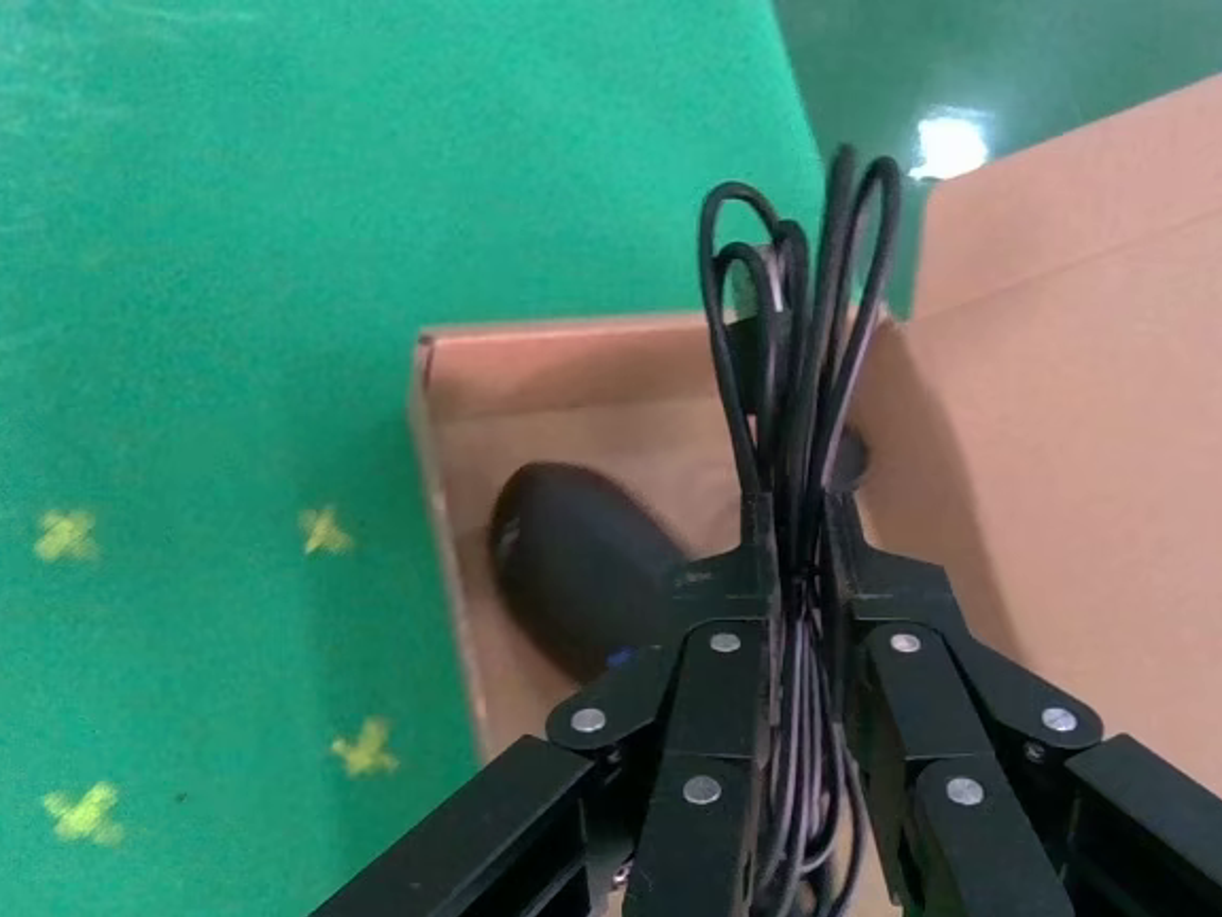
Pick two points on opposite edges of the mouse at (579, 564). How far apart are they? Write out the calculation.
Actual size ≈ 5.8 cm
Edges: (519, 625), (641, 503)
Size in the image = sqrt((641 - 519)^2 + (625 - 503)^2) = 173 px
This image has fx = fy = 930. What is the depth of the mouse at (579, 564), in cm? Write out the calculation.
Depth = focal length * actual size / size in the image = 930 * 5.8 / 173 = 31.2 cm
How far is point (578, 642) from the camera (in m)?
0.300
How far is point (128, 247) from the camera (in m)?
0.310
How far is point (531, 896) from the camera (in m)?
0.087
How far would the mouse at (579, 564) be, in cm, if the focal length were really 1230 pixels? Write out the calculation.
Depth = focal length * actual size / size in the image = 1230 * 5.8 / 173 = 41.2 cm
